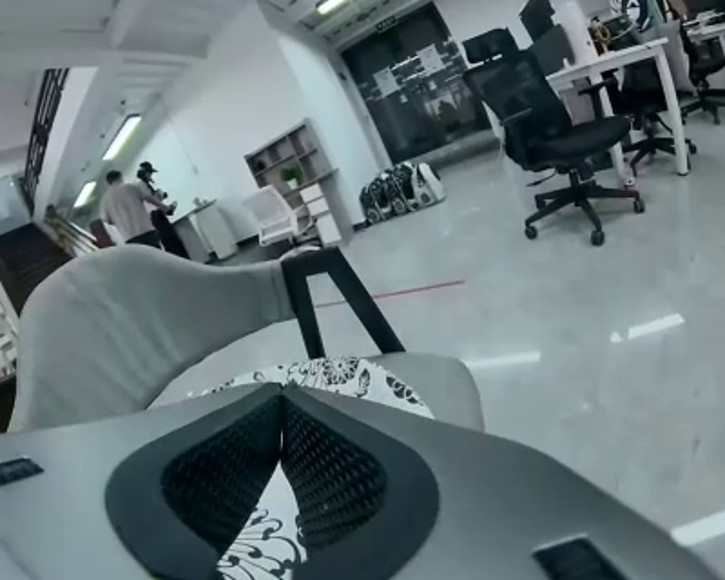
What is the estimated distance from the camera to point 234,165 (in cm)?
266.0

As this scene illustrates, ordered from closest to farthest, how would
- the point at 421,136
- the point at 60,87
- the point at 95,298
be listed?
1. the point at 95,298
2. the point at 60,87
3. the point at 421,136

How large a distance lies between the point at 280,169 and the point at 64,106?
2700 millimetres

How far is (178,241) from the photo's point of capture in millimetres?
2650

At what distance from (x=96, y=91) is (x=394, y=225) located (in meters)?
3.271

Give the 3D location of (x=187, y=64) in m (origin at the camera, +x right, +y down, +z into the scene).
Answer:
(-1.931, -2.666, 2.094)

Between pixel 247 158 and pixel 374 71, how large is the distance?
9.065 feet

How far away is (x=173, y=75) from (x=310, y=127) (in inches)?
83.48

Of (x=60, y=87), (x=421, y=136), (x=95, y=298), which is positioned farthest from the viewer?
(x=421, y=136)

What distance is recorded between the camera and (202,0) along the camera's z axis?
1367mm

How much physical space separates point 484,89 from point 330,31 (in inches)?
129.57

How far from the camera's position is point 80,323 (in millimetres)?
273

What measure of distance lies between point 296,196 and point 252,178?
689mm

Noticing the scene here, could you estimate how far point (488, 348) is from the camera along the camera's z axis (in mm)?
958

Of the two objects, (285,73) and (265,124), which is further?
(265,124)

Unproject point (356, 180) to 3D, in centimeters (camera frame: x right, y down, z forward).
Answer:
(-3.4, -116.4, 280.3)

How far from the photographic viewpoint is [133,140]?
2.769m

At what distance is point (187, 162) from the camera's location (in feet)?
9.094

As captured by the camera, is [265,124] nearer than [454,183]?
Yes

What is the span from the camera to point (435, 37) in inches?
124.31

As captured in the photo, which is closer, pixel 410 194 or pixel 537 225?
pixel 537 225

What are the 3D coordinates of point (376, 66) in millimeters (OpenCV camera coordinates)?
(414, -3480, 3553)

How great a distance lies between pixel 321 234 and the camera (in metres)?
2.509
